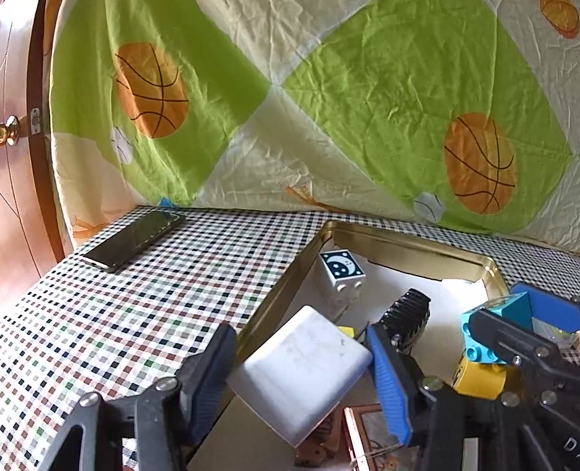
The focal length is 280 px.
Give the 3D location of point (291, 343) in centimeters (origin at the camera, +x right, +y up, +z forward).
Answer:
(0.0, -4.1, 10.0)

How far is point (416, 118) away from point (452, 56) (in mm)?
118

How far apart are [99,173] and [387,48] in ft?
1.700

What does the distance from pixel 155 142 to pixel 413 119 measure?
371 millimetres

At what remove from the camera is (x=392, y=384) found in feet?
0.250

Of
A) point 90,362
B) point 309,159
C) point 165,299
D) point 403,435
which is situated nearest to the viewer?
point 403,435

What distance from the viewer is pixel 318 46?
0.305 m

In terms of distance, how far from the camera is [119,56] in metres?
0.304

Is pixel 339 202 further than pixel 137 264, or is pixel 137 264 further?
pixel 339 202

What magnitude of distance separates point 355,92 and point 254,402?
1.203ft

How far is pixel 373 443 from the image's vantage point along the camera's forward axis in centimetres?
11.0

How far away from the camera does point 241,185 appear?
419 mm

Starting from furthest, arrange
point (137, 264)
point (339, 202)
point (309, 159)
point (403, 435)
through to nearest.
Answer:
point (339, 202) → point (309, 159) → point (137, 264) → point (403, 435)

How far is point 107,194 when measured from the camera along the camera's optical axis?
1.475ft

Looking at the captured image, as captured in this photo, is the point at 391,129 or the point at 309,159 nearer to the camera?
the point at 391,129

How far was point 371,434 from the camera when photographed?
0.381 feet

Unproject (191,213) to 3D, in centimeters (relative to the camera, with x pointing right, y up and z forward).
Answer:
(-16.2, 3.8, 43.7)

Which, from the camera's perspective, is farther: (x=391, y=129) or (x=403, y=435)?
(x=391, y=129)

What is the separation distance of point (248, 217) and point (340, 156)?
0.167 metres

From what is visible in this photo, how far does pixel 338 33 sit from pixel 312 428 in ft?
1.318

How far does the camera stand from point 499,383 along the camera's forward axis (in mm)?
119

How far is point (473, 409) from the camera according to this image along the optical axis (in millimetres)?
59

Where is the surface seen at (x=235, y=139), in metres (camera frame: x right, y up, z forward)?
(-0.081, 0.141, 0.388)
